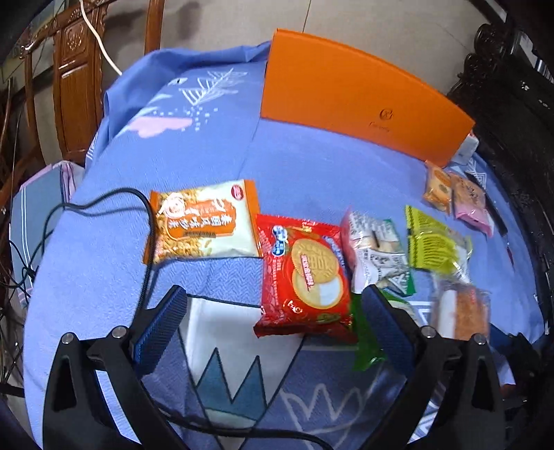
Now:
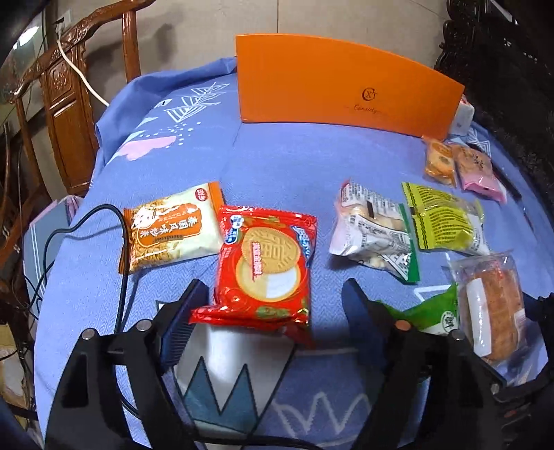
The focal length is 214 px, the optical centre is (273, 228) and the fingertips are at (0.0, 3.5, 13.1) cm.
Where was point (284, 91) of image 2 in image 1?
[308, 96]
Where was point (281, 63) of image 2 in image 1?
[312, 68]
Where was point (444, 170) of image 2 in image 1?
[441, 198]
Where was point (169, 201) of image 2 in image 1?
[202, 194]
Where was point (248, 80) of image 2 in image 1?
[275, 78]
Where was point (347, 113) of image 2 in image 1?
[362, 128]
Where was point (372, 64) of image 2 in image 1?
[395, 87]
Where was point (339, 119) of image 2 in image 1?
[354, 132]
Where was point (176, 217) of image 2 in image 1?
[209, 212]
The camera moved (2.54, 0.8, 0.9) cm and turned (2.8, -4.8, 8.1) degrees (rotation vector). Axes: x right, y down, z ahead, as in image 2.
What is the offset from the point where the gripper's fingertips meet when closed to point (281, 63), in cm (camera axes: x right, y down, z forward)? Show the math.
In image 1: (312, 68)
Lens distortion: too large to triangulate
Estimated depth ≈ 18.2 cm
Right of the camera ≈ 0.8 cm
Down from the camera ≈ -18.0 cm
From the fingertips = (right, down, depth) - fingertips = (0.8, -18.0, 18.2) - (0.0, 3.5, 13.1) = (0.8, -21.5, 5.1) cm
Would closing now pinch that exact spot? no
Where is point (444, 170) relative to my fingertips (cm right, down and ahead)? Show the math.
In image 1: (441, 198)
Lens distortion: large, but it has little effect on this depth
Without the rotation = (441, 198) rotated by (-2.8, 4.8, -8.1) degrees = (465, 181)
Parallax in x = 465 - 444 = 21 px
Pixels from centre = 465 - 273 = 192 px
Depth = (focal length · move right - pixels from centre · move ahead) / parallax = (214 · 2.54 - 192 · 0.9) / 21 = (543.56 - 172.8) / 21 = 370.76 / 21 = 17.7 cm
Right of the camera ≈ 19.1 cm
Down from the camera ≈ -6.5 cm
From the fingertips = (right, down, depth) - fingertips = (19.1, -6.5, 17.7) - (0.0, 3.5, 13.1) = (19.1, -10.0, 4.6) cm
Would closing now pinch that exact spot? no
